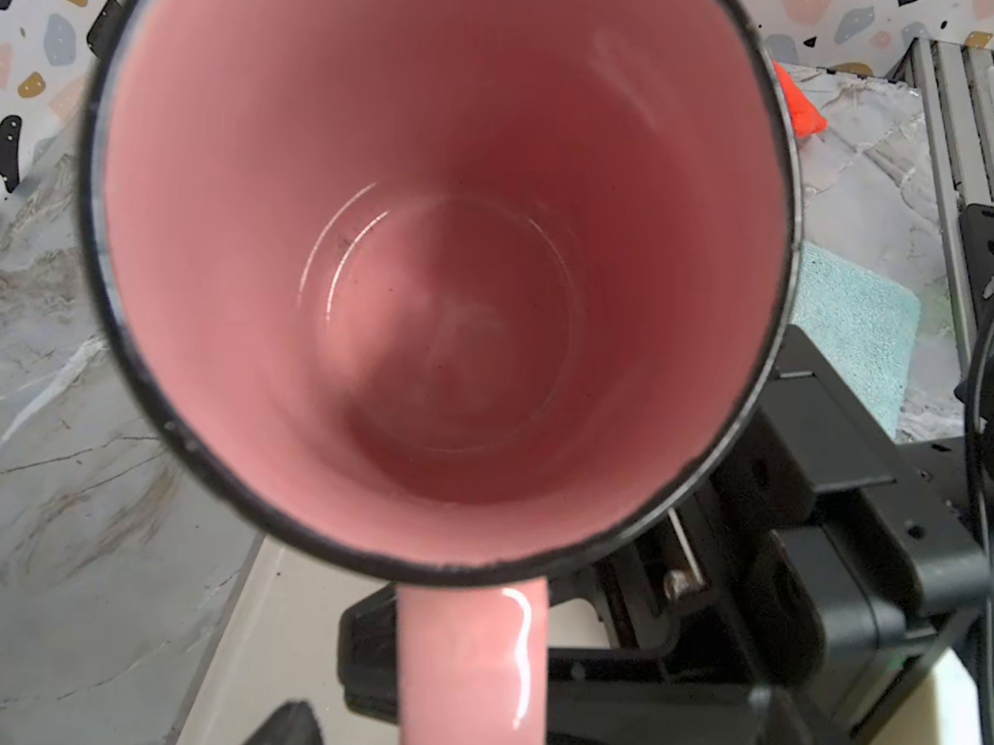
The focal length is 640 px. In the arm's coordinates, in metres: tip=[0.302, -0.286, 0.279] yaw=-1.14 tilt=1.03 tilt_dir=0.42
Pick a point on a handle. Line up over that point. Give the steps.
Handle: pixel (472, 634)
Where the gripper would land: (540, 744)
Error right in the image ≈ -0.009 m
Error up in the image ≈ 0.011 m
Image right, in the arm's axes = (cos(yaw), sin(yaw)) = (cos(-1.14), sin(-1.14)) = (0.418, -0.909)
Image up, in the arm's axes = (-sin(yaw), cos(yaw)) = (0.909, 0.418)
Move = error right × image right + error up × image up = -0.009 × (0.418, -0.909) + 0.011 × (0.909, 0.418) = (0.006, 0.013) m
Goal = tip + move = (0.302, -0.286) + (0.006, 0.013) = (0.308, -0.273) m
Distance to move = √(0.006² + 0.013²) = 0.014 m
Lined up already (within 0.02 m)? 0.014 < 0.02, so yes
